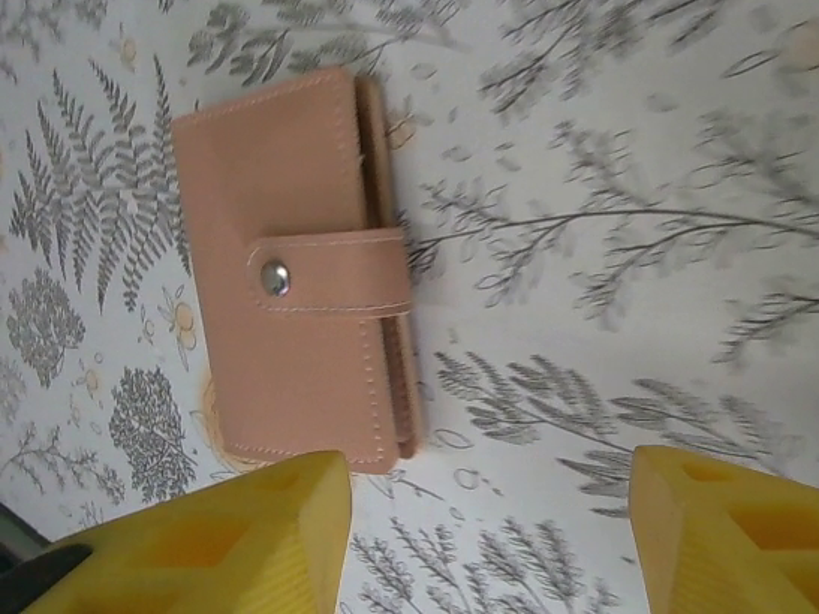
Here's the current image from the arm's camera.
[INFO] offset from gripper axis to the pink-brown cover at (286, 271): left 5.1 cm, up 0.4 cm
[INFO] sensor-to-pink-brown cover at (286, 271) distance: 15.0 cm
